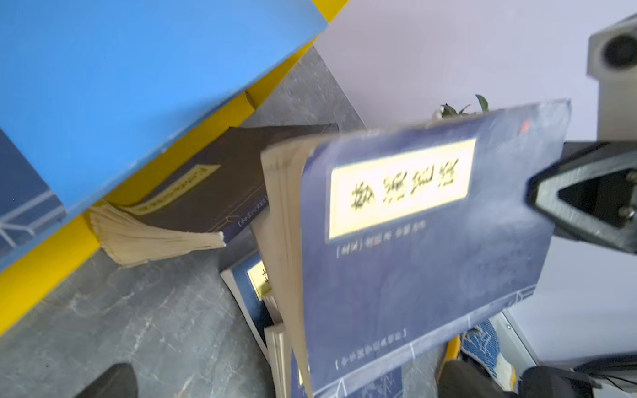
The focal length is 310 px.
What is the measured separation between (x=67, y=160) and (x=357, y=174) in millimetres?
114

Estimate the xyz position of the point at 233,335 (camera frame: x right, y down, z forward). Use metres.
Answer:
(-0.079, 0.117, 0.272)

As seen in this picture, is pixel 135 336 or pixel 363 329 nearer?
pixel 363 329

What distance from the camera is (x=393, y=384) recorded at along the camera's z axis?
1.226ft

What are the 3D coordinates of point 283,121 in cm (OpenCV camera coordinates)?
(-5.3, -10.4, 44.6)

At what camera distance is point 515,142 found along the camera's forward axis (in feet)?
0.623

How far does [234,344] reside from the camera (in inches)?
10.60

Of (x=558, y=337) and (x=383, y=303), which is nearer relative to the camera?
(x=383, y=303)

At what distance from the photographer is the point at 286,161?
0.396 feet

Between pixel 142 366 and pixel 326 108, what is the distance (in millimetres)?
443

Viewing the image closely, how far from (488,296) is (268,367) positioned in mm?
195

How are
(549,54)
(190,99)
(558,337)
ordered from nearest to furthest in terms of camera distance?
(190,99) < (549,54) < (558,337)

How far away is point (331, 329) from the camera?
0.454 feet

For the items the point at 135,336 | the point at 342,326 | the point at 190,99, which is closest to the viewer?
the point at 342,326

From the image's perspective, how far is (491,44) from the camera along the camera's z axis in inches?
20.88

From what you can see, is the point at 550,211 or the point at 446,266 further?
the point at 550,211

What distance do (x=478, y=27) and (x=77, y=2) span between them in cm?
55.7

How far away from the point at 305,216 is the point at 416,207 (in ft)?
0.201

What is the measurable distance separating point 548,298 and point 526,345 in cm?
11.8

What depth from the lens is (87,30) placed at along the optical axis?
13.5 centimetres

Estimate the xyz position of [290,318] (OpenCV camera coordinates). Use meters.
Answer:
(-0.014, 0.051, 0.140)

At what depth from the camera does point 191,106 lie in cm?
16.2

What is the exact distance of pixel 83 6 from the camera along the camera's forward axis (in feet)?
0.453
